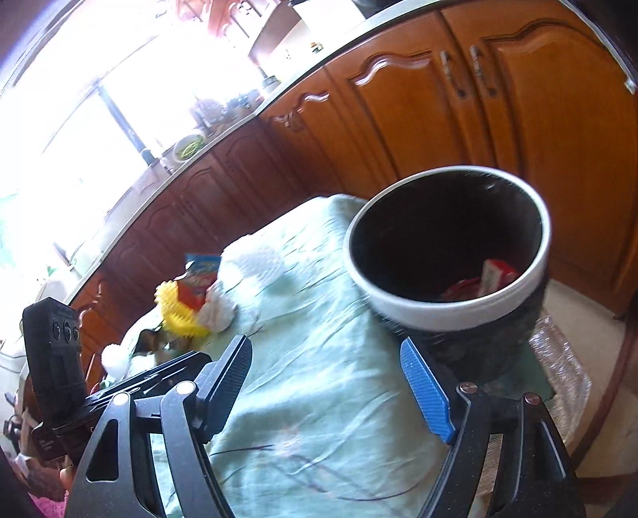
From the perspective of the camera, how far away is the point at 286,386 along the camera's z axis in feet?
0.64

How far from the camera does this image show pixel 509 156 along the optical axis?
1.207 ft

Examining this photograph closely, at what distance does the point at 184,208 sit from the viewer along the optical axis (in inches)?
51.53

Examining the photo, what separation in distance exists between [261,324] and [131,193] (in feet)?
6.64

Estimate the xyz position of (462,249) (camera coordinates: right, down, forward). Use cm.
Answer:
(18.3, -3.2, 28.6)

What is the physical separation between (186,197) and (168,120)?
0.92m

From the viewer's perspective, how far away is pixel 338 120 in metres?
0.77

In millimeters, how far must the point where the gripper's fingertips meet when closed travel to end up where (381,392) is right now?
71

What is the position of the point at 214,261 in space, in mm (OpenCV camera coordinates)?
(-151, -17, 314)

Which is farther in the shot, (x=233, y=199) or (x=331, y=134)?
(x=233, y=199)

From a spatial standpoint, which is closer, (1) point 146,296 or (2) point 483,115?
(2) point 483,115

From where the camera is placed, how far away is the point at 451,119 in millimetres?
421

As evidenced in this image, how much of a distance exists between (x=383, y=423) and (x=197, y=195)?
5.092 ft

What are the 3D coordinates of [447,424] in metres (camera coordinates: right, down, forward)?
(0.039, 0.048, 0.060)

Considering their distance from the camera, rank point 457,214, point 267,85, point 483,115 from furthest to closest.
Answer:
point 267,85
point 483,115
point 457,214

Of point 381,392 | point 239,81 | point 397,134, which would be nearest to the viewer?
point 381,392

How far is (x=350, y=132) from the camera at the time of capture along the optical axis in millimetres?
772

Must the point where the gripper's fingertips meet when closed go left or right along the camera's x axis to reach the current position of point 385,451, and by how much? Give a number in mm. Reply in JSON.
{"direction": "right", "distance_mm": 39}

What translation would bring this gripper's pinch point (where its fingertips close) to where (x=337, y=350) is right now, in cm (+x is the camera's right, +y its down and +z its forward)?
(1.0, 2.8, 6.7)

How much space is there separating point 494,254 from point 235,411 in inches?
13.56

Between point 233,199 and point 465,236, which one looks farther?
point 233,199

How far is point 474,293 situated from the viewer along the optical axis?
292 millimetres

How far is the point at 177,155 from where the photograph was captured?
1471 millimetres

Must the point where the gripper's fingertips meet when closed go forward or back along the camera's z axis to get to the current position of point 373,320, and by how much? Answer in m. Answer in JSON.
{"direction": "forward", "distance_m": 0.081}

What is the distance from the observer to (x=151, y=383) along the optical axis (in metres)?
0.12

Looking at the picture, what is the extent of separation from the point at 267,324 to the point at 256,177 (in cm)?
140.5

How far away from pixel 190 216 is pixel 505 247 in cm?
156.6
